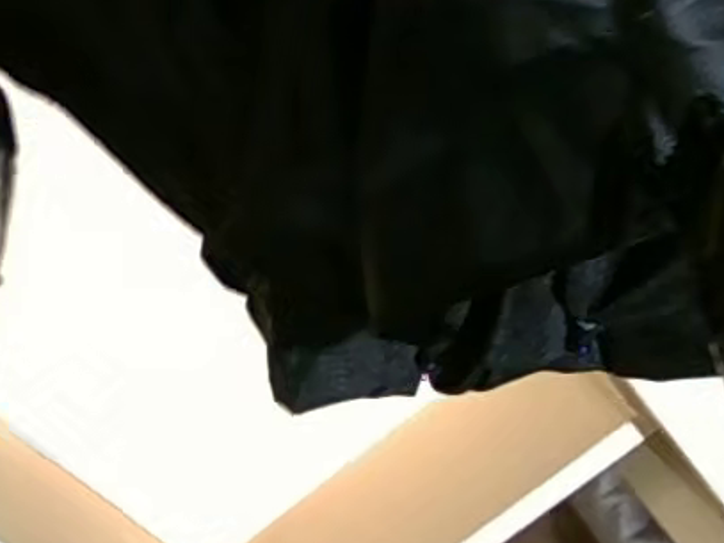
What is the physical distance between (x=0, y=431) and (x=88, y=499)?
4.5cm

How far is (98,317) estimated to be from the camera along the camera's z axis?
39.6cm

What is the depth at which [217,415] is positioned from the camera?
43.4 cm

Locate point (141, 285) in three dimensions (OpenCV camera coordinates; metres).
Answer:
(-0.077, 0.005, 0.394)

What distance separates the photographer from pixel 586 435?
1.357 ft

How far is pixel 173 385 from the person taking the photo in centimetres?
42.1

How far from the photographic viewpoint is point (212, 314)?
16.15 inches

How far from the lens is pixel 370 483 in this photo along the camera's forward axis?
457mm

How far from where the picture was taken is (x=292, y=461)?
45.8 cm

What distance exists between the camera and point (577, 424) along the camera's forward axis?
1.365ft

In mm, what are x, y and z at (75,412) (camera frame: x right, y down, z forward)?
(-104, 51, 413)

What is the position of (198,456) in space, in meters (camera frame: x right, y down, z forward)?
(-0.064, 0.070, 0.441)

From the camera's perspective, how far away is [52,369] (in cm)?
40.0
